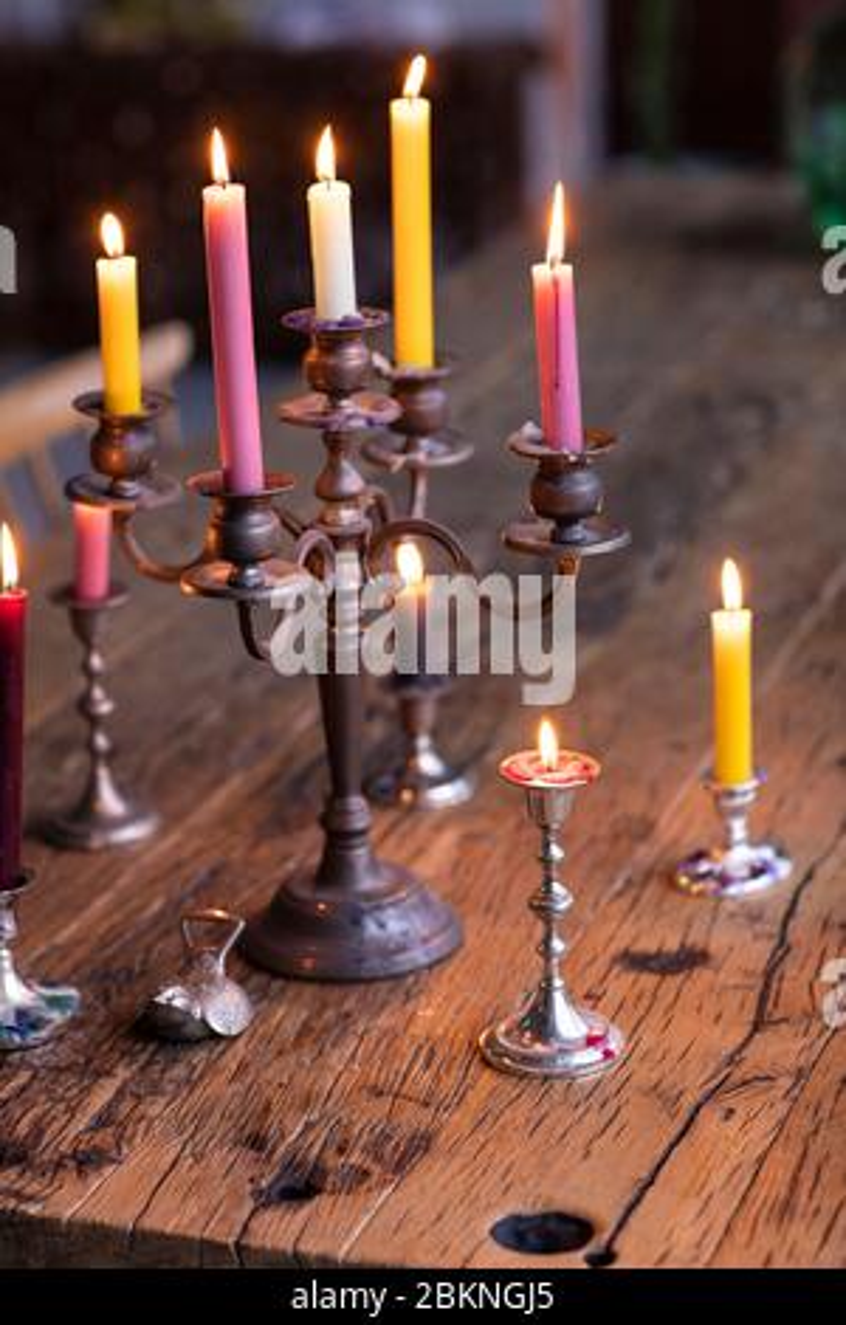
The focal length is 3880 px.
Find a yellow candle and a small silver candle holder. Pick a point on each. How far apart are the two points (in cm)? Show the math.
Yellow candle: pixel (413, 224), depth ~ 196.6 cm
Small silver candle holder: pixel (551, 1002), depth ~ 184.2 cm
Difference across the image ~ 38.9 cm
Depth difference = 196.6 - 184.2 = 12.4 cm
Total distance = sqrt(difference across the image**2 + depth difference**2) = sqrt(38.9**2 + 12.4**2) = 40.8 cm
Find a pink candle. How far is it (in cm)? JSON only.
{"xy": [232, 328], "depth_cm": 176.4}
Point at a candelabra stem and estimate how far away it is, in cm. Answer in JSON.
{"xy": [351, 878], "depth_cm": 196.0}
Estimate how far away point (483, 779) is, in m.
2.186
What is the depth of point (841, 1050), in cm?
183.5
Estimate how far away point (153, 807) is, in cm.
215.8
